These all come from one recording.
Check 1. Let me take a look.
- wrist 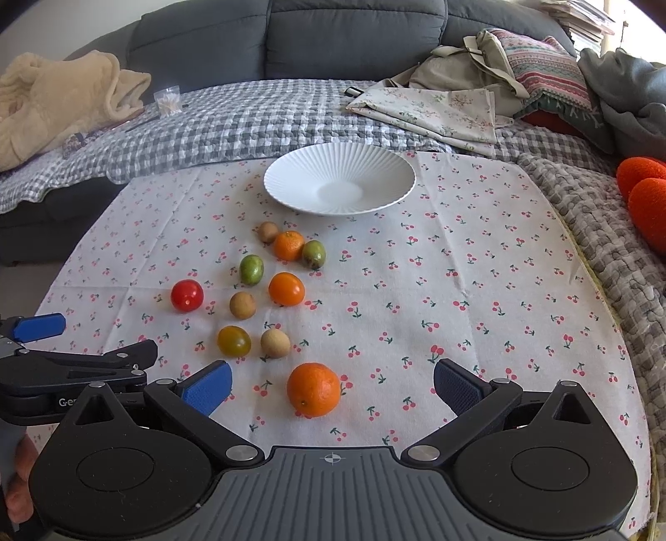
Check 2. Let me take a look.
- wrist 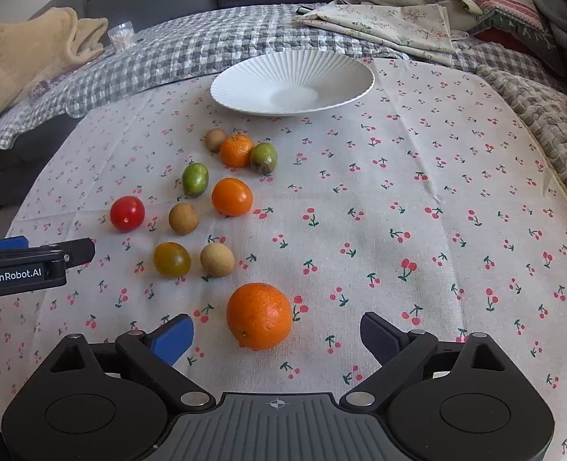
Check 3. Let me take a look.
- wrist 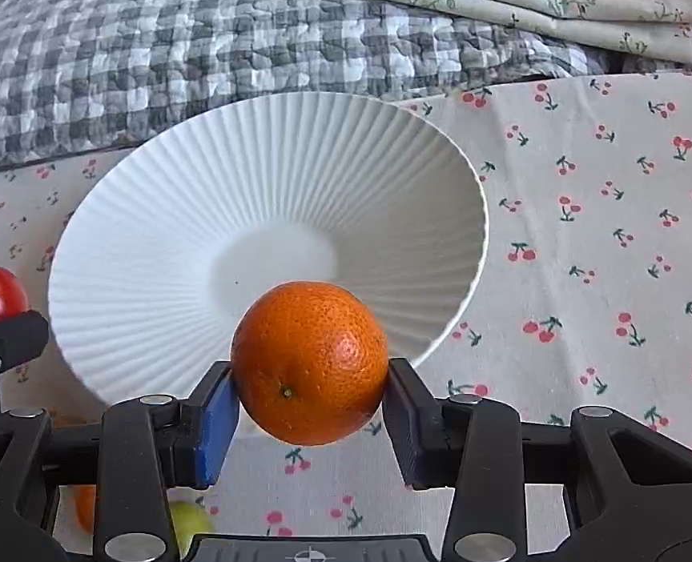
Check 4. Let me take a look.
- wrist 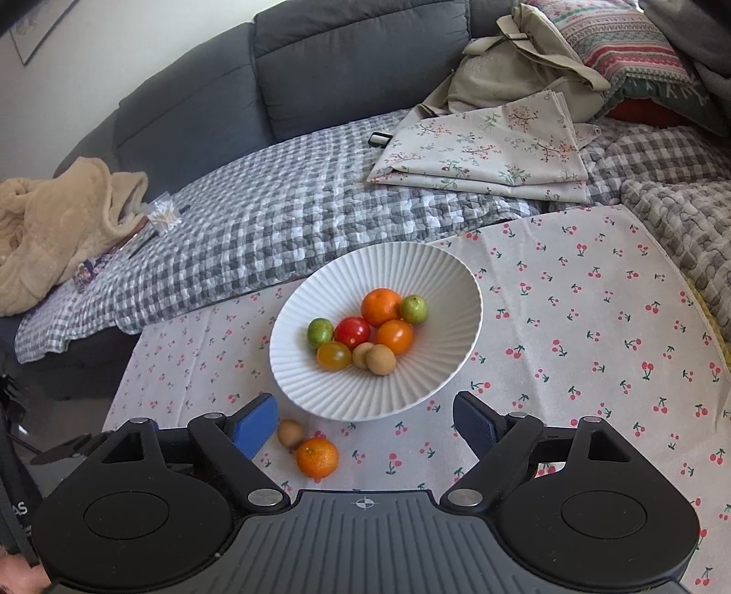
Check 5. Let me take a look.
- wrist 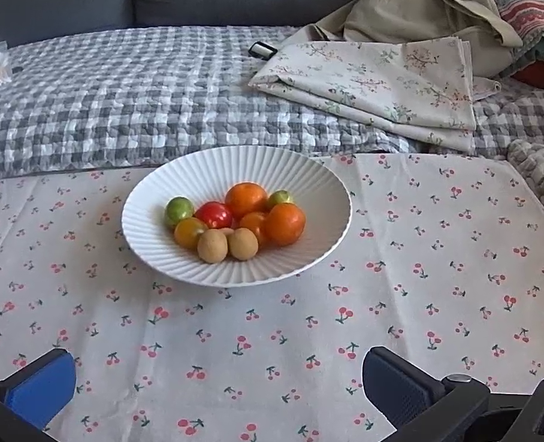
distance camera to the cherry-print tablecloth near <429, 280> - 39.2 centimeters
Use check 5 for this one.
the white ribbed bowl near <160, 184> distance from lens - 46.1 centimeters
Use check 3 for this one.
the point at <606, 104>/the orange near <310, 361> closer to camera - the orange near <310, 361>
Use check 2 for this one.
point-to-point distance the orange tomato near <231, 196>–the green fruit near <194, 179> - 5.1 centimeters
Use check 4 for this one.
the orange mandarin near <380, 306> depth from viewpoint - 33.5 centimeters
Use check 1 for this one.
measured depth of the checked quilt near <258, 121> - 54.4 centimeters
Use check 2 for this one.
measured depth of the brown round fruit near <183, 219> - 23.5 centimeters
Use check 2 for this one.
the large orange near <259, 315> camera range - 16.1 centimeters
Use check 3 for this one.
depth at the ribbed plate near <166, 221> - 32.1 centimeters
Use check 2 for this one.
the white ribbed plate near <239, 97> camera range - 34.5 centimeters
